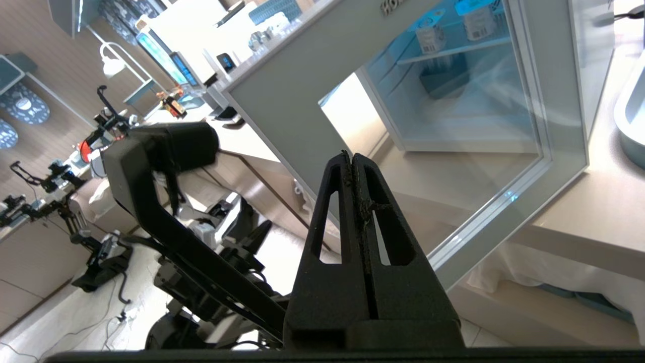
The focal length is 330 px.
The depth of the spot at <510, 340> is 0.99 meters.
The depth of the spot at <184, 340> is 0.55 meters.
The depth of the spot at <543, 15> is 0.38 meters.
